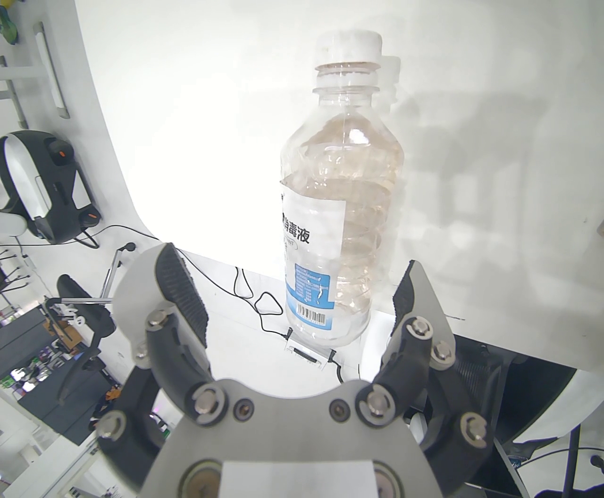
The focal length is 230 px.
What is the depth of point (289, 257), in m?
0.13
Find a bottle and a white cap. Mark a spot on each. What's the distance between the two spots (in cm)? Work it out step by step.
Bottle: pixel (340, 165), depth ≈ 9.6 cm
White cap: pixel (347, 45), depth ≈ 7.9 cm
Gap in the image plane ≈ 3.9 cm
Depth gap = 9.6 - 7.9 = 1.7 cm
Straight-line distance = √(gap in the image plane² + depth gap²) = √(3.9² + 1.7²) = 4.3 cm
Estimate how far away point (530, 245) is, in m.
0.13
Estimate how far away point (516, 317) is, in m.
0.16
